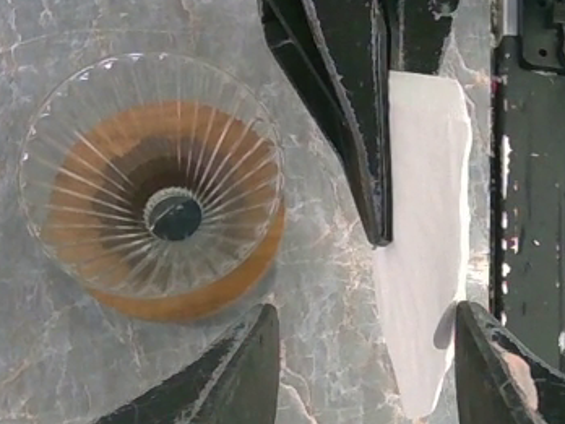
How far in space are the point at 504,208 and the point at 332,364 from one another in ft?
0.512

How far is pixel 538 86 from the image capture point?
485mm

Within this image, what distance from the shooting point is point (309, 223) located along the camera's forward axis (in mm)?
461

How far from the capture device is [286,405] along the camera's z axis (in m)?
0.431

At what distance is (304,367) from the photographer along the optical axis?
43.7 cm

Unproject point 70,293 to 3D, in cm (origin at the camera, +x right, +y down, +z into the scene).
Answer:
(-12.8, 5.0, 45.0)

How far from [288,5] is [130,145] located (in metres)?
0.128

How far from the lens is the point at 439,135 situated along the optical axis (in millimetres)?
163

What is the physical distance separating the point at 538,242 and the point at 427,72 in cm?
31.2

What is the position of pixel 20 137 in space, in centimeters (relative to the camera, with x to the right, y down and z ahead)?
(-16.6, -4.8, 47.6)

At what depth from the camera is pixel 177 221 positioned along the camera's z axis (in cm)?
31.3

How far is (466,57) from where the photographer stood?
0.492 m

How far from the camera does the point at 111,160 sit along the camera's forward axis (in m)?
0.303

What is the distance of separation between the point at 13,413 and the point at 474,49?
382mm

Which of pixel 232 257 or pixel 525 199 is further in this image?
pixel 525 199

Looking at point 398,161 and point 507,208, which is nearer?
point 398,161

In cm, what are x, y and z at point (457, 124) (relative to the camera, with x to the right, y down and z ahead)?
(3.9, -2.0, 15.4)

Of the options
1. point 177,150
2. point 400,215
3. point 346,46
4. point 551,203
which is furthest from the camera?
point 551,203

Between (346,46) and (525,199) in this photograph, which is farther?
(525,199)

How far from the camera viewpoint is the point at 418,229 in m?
0.181

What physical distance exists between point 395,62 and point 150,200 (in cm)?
16.7

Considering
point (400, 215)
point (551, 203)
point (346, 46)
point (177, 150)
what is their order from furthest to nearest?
point (551, 203) > point (177, 150) > point (400, 215) > point (346, 46)

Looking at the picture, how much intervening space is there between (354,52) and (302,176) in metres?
0.299
